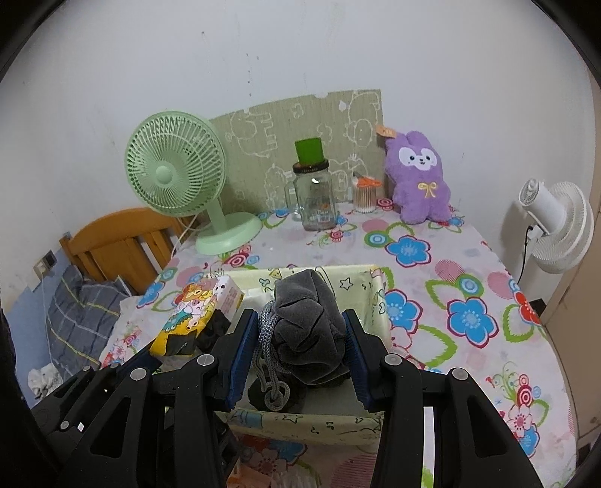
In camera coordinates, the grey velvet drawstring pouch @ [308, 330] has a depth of 3.8 inches.
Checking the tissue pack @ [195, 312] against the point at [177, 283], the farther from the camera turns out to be the point at [177, 283].
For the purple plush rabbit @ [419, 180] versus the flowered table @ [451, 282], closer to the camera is the flowered table.
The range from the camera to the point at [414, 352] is 9.0 inches.
